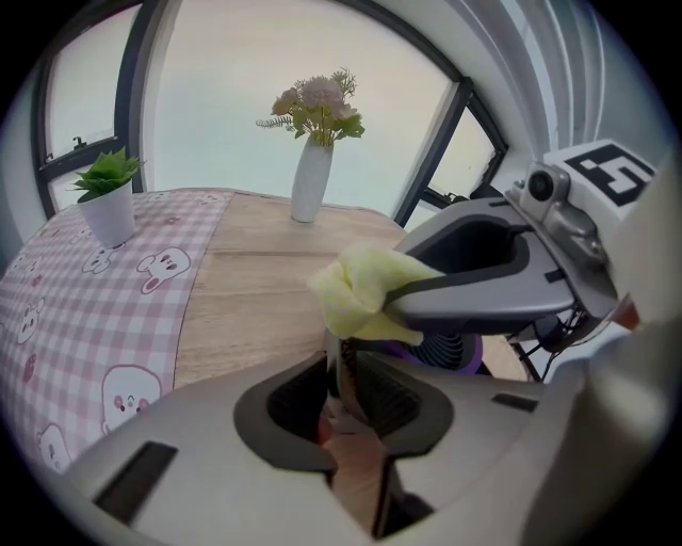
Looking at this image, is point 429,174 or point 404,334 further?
point 429,174

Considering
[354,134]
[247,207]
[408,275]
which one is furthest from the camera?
[247,207]

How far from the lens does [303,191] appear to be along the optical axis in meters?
0.320

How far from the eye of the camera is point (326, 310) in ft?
0.221

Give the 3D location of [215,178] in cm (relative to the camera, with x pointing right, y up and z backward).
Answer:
(-63.1, 47.8, -62.7)

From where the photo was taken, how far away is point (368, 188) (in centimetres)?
95.9

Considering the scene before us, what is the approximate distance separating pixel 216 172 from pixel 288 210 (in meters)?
0.621

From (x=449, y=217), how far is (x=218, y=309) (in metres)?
0.238

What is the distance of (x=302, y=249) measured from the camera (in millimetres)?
295

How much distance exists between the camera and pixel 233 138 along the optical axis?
21.17 inches

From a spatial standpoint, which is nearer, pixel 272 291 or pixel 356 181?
pixel 272 291

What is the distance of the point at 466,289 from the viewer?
2.52 inches

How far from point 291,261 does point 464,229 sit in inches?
9.27

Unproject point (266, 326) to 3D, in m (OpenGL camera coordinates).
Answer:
(-0.082, -0.061, -0.166)

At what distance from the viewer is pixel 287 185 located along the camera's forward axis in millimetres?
791

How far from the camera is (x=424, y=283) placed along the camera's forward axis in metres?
0.077

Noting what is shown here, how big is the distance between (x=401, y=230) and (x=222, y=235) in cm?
56.9
